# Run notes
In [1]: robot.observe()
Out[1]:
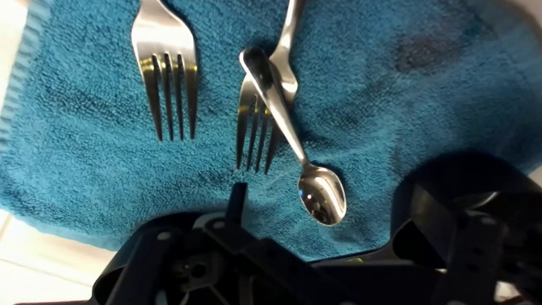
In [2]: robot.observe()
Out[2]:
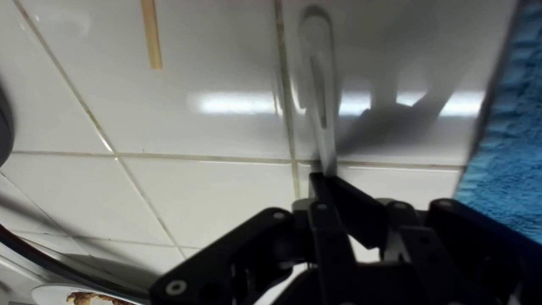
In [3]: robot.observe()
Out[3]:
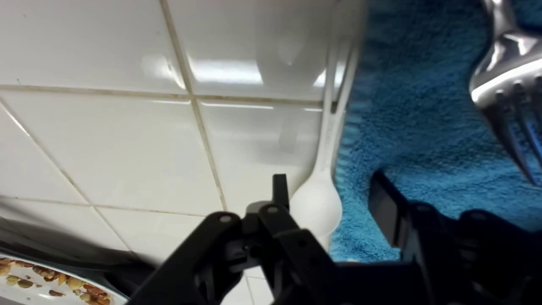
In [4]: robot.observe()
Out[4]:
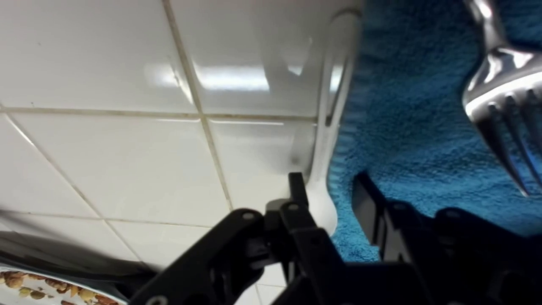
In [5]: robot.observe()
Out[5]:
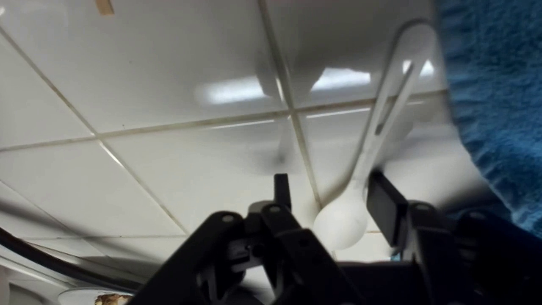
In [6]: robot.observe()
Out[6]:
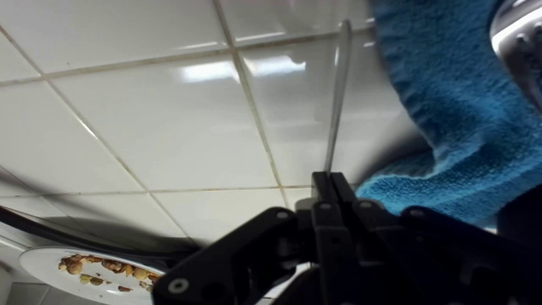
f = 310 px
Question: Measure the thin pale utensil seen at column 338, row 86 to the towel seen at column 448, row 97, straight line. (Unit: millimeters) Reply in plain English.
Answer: About 50 millimeters apart.

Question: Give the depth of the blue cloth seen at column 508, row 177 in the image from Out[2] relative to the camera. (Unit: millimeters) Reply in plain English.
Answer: 145 millimeters or so.

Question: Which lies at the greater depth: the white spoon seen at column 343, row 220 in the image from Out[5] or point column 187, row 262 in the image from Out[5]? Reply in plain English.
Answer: The white spoon seen at column 343, row 220 in the image from Out[5] is deeper.

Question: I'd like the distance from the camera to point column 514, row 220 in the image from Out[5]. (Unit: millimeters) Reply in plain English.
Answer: 134 millimeters, roughly.

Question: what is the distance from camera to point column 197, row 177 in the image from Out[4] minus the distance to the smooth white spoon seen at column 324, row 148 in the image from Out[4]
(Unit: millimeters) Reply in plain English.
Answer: Around 35 millimeters, I think.

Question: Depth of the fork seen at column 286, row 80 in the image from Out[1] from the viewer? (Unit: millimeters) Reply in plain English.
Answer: 161 millimeters.

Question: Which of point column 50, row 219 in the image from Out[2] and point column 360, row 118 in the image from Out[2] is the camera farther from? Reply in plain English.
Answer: Point column 50, row 219 in the image from Out[2] is further away.

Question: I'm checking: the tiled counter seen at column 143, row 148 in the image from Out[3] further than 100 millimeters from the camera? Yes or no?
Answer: Yes.

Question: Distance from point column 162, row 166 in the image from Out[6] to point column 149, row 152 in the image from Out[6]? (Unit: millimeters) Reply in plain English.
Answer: Roughly 17 millimeters.

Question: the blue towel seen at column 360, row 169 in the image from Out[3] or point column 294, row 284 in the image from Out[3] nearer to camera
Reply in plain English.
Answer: Point column 294, row 284 in the image from Out[3].

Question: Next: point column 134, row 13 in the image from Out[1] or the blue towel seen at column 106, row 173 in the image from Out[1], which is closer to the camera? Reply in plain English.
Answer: Point column 134, row 13 in the image from Out[1], it seems.

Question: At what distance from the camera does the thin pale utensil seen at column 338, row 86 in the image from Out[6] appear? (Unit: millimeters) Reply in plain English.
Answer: Approximately 152 millimeters.

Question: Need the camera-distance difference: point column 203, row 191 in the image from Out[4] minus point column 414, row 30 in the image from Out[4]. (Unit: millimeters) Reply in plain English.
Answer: Looks like 97 millimeters.

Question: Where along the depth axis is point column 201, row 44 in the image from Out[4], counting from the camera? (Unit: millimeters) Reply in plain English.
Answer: Looks like 121 millimeters.

